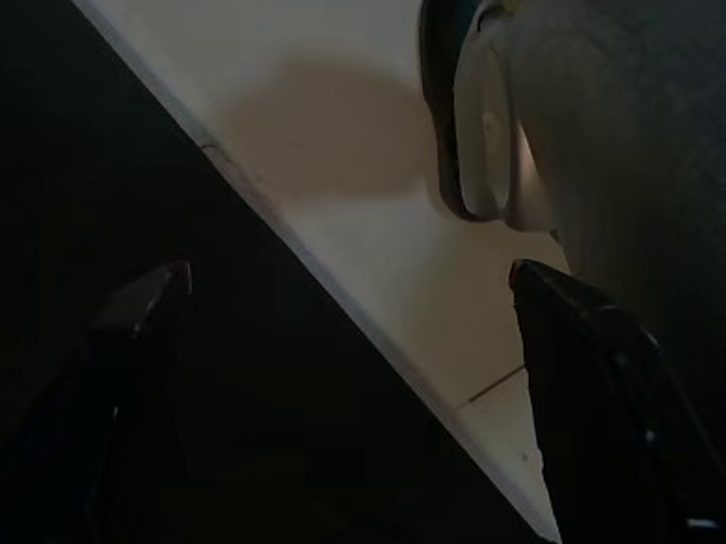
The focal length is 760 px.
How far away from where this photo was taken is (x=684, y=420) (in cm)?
7.6

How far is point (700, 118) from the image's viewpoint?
120mm

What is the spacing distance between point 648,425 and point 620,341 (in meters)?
0.012

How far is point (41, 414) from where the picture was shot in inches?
2.98

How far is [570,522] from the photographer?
92 mm

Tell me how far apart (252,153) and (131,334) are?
20.76 inches

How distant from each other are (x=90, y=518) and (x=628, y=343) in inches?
2.26

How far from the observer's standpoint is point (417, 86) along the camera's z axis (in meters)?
0.585

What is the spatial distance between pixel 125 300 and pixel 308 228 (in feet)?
1.733

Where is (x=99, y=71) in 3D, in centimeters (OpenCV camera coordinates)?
(-20.3, -15.5, 56.1)

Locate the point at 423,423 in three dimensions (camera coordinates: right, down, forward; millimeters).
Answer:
(51, 130, 672)

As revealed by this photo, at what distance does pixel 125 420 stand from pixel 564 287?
0.184ft

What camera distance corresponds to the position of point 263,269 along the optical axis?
2.033 feet

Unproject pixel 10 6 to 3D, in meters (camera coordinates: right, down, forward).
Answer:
(-0.268, -0.201, 0.543)

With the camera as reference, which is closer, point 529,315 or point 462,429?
point 529,315

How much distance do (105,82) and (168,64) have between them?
0.051 m

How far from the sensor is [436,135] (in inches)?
23.35

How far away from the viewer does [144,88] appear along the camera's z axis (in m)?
0.564

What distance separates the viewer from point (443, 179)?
0.603 m

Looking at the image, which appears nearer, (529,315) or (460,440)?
(529,315)

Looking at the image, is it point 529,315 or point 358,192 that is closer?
point 529,315
